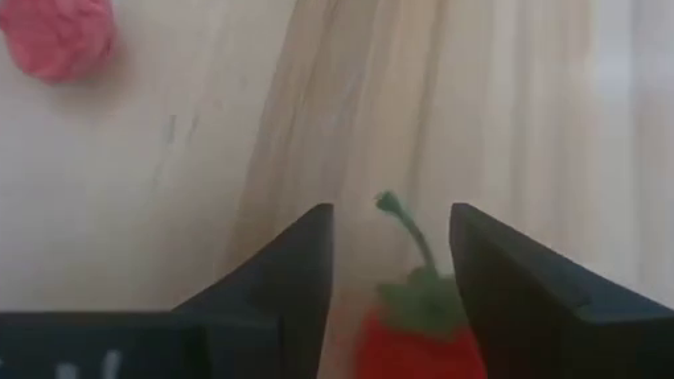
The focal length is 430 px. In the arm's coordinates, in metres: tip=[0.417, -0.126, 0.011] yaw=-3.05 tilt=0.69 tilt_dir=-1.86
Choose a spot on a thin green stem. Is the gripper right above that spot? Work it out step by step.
Thin green stem: pixel (416, 234)
Going straight down, the gripper lands at: (367, 226)
Error right in the image ≈ 0.017 m
Error up in the image ≈ -0.003 m
Image right, in the arm's axes = (cos(yaw), sin(yaw)) = (cos(-3.05), sin(-3.05)) = (-0.996, -0.091)
Image up, in the arm's axes = (-sin(yaw), cos(yaw)) = (0.091, -0.996)
Move = error right × image right + error up × image up = 0.017 × (-0.996, -0.091) + (-0.003) × (0.091, -0.996) = (-0.017, 0.001) m
Goal = tip + move = (0.417, -0.126) + (-0.017, 0.001) = (0.400, -0.125) m
Distance to move = √((-0.017)² + 0.001²) = 0.017 m
Lined up (within 0.02 m)? 0.017 < 0.02, so yes
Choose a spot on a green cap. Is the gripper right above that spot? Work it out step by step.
Green cap: pixel (420, 313)
Going straight down, the gripper lands at: (367, 226)
Error right in the image ≈ 0.012 m
Error up in the image ≈ -0.025 m
Image right, in the arm's axes = (cos(yaw), sin(yaw)) = (cos(-3.05), sin(-3.05)) = (-0.996, -0.091)
Image up, in the arm's axes = (-sin(yaw), cos(yaw)) = (0.091, -0.996)
Move = error right × image right + error up × image up = 0.012 × (-0.996, -0.091) + (-0.025) × (0.091, -0.996) = (-0.014, 0.024) m
Goal = tip + move = (0.417, -0.126) + (-0.014, 0.024) = (0.403, -0.102) m
Distance to move = √((-0.014)² + 0.024²) = 0.028 m
Lined up (within 0.02 m)? 0.028 ≥ 0.02, so no
